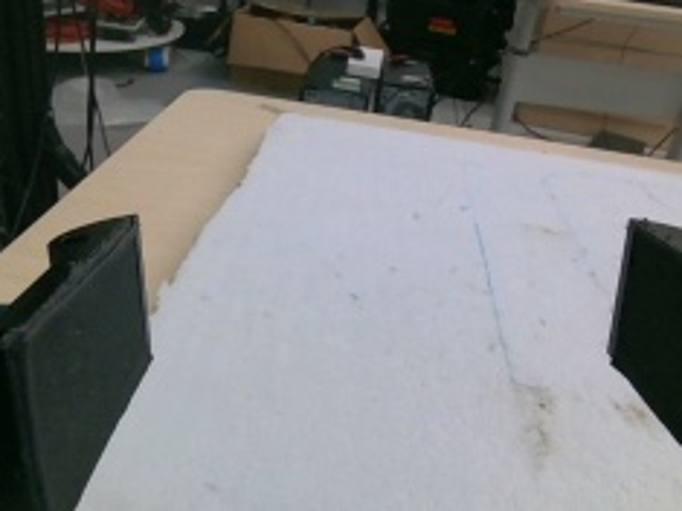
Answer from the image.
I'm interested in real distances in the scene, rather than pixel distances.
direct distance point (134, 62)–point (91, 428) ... 3002 mm.
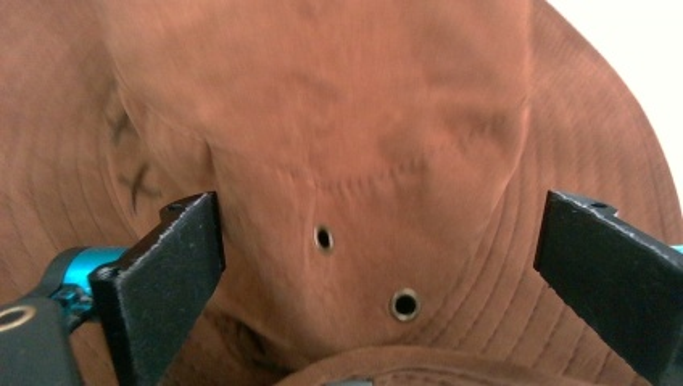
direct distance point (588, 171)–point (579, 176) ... 6 mm.
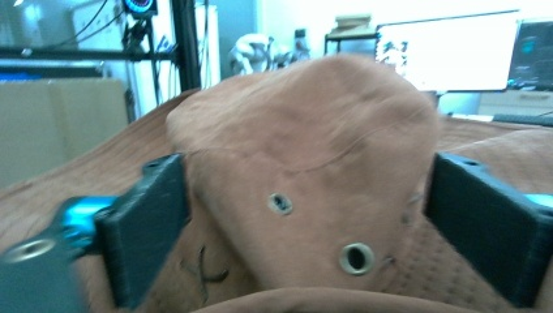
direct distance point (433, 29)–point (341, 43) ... 1870 mm.
